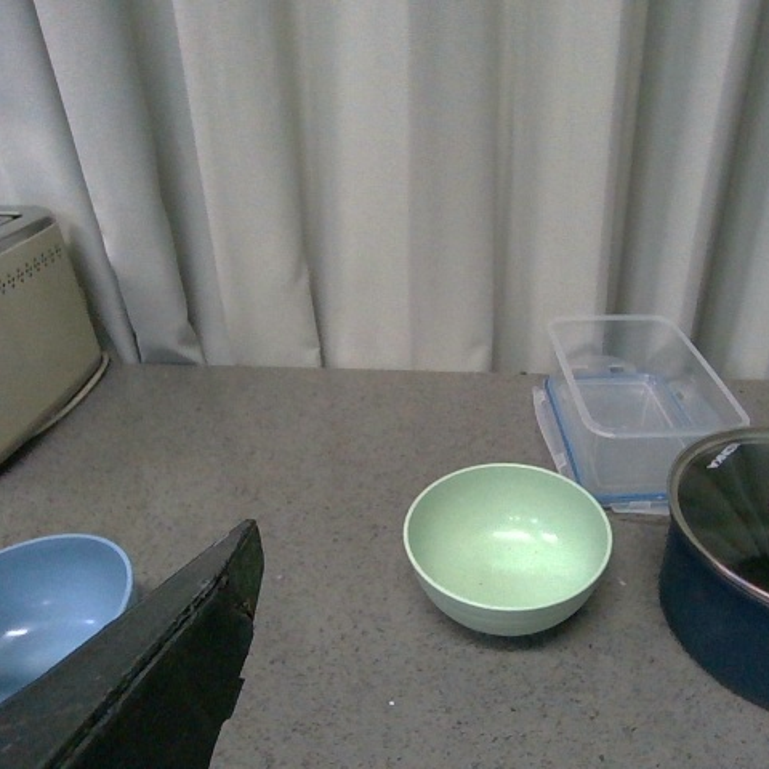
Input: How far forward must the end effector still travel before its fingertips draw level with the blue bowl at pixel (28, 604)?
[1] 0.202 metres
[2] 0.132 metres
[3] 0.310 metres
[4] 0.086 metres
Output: [1] 0.202 metres
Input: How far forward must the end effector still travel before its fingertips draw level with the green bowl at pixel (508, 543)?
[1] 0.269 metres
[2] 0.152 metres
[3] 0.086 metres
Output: [1] 0.269 metres
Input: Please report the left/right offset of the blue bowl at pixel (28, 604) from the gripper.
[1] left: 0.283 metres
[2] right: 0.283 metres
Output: [1] left: 0.283 metres
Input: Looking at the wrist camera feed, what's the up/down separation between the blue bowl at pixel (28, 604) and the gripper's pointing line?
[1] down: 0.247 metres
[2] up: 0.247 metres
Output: [1] down: 0.247 metres
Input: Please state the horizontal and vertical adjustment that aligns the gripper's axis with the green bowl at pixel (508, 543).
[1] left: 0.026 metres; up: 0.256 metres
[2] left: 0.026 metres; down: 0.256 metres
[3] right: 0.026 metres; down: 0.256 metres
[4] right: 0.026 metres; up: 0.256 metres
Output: [3] right: 0.026 metres; down: 0.256 metres
